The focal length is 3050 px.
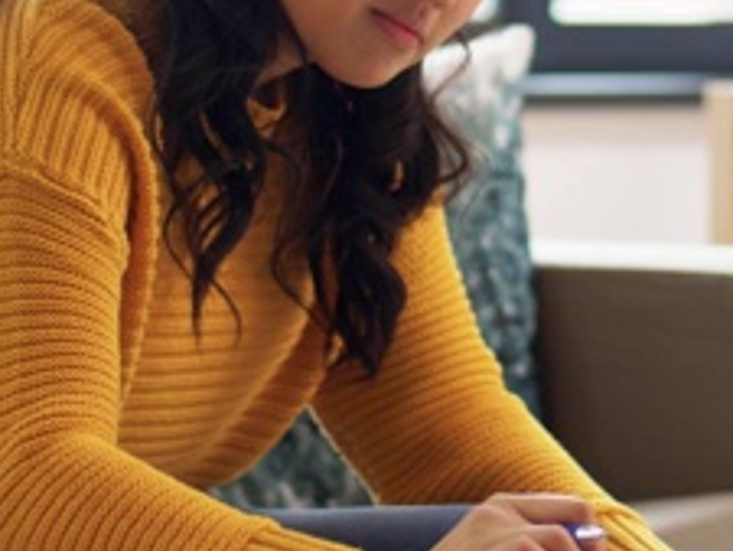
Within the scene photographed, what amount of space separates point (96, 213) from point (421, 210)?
0.40 m

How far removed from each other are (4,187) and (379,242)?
38 cm

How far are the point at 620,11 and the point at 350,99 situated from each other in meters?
2.33

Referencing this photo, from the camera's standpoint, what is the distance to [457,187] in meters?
2.07

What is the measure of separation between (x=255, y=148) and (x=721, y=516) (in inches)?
30.0

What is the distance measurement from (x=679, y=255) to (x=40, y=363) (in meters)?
1.22

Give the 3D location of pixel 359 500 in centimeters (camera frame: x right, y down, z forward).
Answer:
(-1, 20, 271)

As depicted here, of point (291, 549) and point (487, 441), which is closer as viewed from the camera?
point (291, 549)

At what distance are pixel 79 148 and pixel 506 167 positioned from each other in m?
1.14

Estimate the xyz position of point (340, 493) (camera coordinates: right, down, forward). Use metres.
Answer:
(-0.02, 0.19, 2.68)

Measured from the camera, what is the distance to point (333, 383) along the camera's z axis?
6.71 feet

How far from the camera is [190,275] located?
1.85 meters

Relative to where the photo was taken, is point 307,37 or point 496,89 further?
point 496,89

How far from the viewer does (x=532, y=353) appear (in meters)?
2.78

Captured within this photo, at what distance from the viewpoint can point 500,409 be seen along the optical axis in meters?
2.03

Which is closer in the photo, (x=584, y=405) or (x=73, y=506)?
(x=73, y=506)

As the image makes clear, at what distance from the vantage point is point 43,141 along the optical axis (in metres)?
1.68

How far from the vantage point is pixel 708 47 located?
427cm

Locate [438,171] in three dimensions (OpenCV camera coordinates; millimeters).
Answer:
(48, -69, 2022)

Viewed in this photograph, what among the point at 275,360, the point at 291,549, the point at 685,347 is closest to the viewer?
the point at 291,549

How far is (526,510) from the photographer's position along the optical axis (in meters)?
1.56

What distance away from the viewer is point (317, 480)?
105 inches

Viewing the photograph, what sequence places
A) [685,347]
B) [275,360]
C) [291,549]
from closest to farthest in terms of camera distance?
1. [291,549]
2. [275,360]
3. [685,347]
